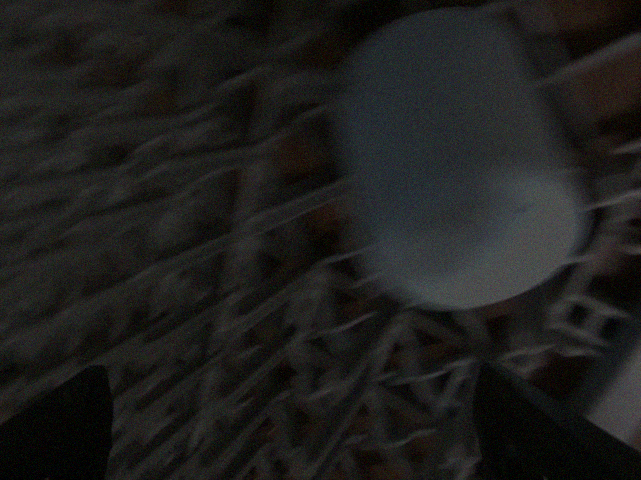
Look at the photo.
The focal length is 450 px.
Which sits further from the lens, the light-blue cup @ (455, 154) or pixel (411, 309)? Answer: Pixel (411, 309).
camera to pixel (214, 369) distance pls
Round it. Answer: 33 cm.
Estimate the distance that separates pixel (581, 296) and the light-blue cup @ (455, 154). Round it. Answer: 12 cm.
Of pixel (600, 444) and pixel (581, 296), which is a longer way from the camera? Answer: Pixel (581, 296).
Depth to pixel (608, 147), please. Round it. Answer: 19 cm.
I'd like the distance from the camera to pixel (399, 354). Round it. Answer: 25 cm.
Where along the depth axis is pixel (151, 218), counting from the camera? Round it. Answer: 31 cm.
